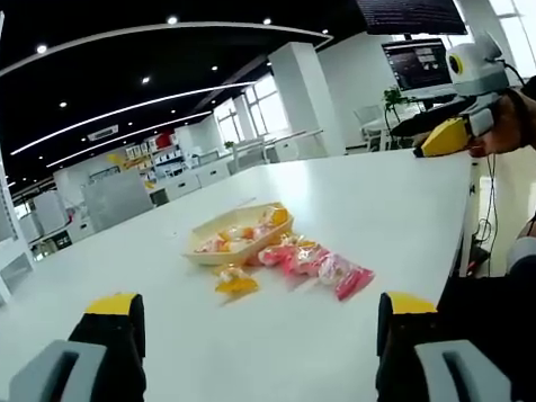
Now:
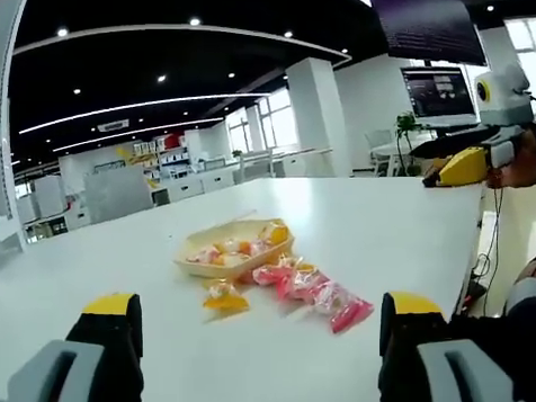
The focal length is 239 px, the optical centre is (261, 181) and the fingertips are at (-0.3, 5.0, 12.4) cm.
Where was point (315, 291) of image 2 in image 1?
[318, 263]
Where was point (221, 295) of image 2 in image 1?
[231, 279]
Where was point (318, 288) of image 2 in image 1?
[320, 261]
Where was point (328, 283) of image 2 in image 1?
[329, 255]
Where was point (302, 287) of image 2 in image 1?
[305, 262]
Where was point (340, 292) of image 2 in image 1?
[341, 262]
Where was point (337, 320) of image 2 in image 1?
[341, 288]
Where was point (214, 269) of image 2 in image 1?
[221, 256]
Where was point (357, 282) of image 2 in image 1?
[357, 252]
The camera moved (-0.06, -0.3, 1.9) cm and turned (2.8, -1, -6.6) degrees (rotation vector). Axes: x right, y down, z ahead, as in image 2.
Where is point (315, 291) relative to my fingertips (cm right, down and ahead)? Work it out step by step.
Match in image 1: (318, 263)
Lens distortion: too large to triangulate
Depth by eye ≈ 22.4 cm
Right of the camera ≈ 5.7 cm
Down from the camera ≈ 11.4 cm
From the fingertips = (right, down, depth) - fingertips = (5.7, 11.4, 22.4) - (-0.3, 5.0, 12.4) = (6.0, 6.4, 10.0) cm
Would the fingertips close on that exact spot? no
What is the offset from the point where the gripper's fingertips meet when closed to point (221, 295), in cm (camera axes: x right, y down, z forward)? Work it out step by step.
Match in image 1: (231, 279)
Lens distortion: too large to triangulate
Depth by eye ≈ 25.2 cm
Right of the camera ≈ -4.6 cm
Down from the camera ≈ 13.3 cm
From the fingertips = (right, down, depth) - fingertips = (-4.6, 13.3, 25.2) - (-0.3, 5.0, 12.4) = (-4.3, 8.3, 12.8) cm
Would the fingertips close on that exact spot? no
